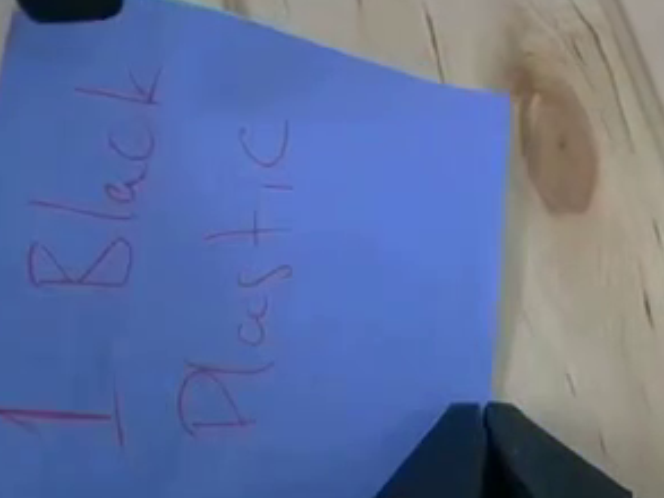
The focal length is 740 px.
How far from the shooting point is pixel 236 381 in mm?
111

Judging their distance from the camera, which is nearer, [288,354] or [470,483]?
[470,483]

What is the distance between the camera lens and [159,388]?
0.11 metres

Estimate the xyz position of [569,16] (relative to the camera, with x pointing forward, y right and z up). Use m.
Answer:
(0.141, 0.046, 0.045)

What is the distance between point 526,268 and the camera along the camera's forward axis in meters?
0.12

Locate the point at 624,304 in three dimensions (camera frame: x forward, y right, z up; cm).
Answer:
(12.2, 5.1, -1.0)

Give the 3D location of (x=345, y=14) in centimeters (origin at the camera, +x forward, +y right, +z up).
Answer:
(13.4, 0.3, 4.1)

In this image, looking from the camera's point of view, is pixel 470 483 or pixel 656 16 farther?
pixel 656 16

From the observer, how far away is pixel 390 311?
0.12m

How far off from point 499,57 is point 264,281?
0.06m

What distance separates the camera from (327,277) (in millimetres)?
117

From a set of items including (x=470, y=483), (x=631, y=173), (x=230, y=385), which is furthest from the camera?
(x=631, y=173)

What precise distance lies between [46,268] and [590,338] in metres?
0.09

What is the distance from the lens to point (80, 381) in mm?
109

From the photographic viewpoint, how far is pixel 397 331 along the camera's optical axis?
116mm

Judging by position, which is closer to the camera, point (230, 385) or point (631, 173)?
point (230, 385)

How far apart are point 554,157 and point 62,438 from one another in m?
0.09

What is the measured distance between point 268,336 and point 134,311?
0.065 ft

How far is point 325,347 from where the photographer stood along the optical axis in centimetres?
11.4

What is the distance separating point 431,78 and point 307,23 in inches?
0.92

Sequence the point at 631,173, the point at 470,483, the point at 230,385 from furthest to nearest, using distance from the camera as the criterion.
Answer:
the point at 631,173
the point at 230,385
the point at 470,483

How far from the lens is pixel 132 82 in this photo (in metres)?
0.12

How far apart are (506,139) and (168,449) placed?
7.7cm
